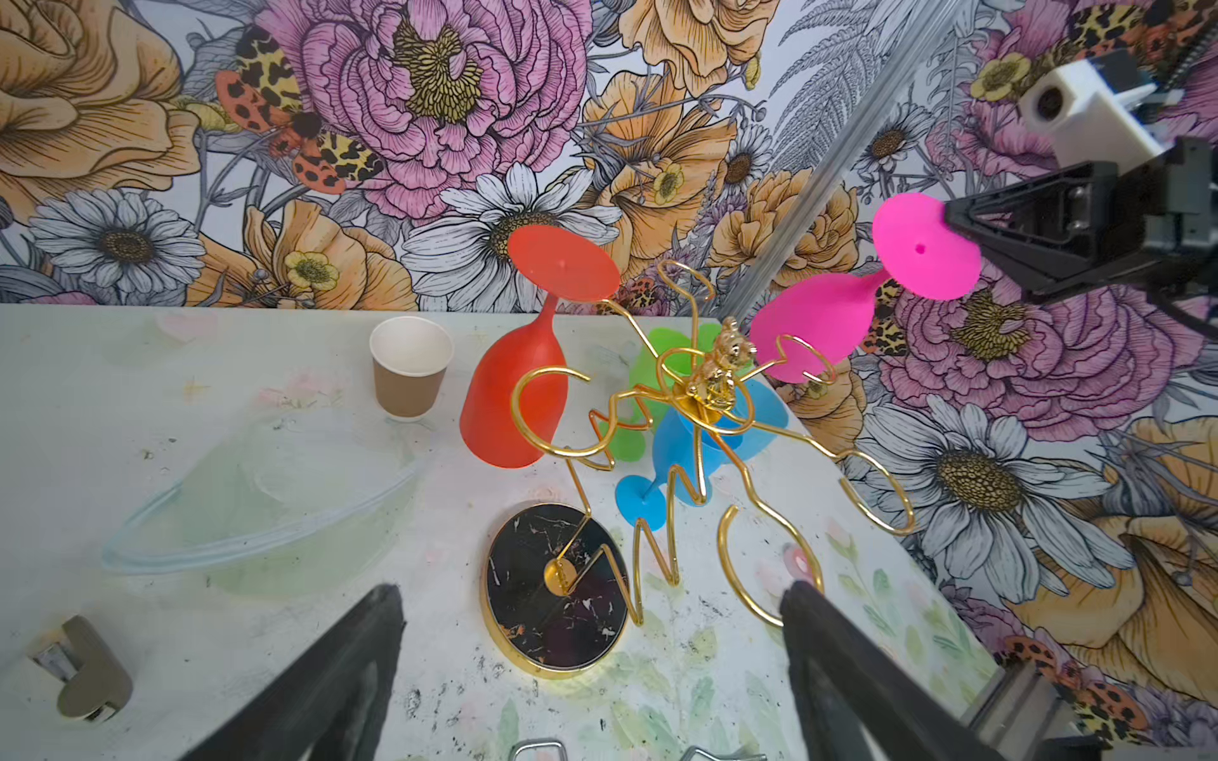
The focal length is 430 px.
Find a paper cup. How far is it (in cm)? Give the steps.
Pixel: (408, 365)
Endpoints: (407, 316), (419, 416)
Size in pixels = √((419 - 407)² + (416 - 316)²) = 101 px
Physical size ≈ 11.0 cm
Distance from the camera = focal length · physical size / size in pixels = 430 · 11.0 / 101 = 46.8 cm
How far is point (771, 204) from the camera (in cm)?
84.8
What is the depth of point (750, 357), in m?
0.234
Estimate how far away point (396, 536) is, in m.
0.421
